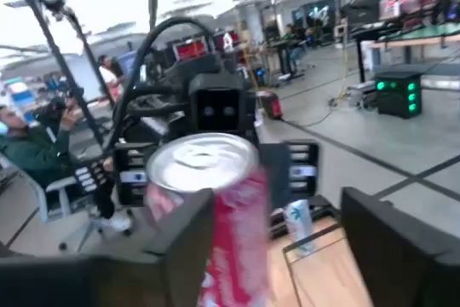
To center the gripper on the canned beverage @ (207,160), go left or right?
left
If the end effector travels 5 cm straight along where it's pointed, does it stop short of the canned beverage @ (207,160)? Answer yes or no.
no
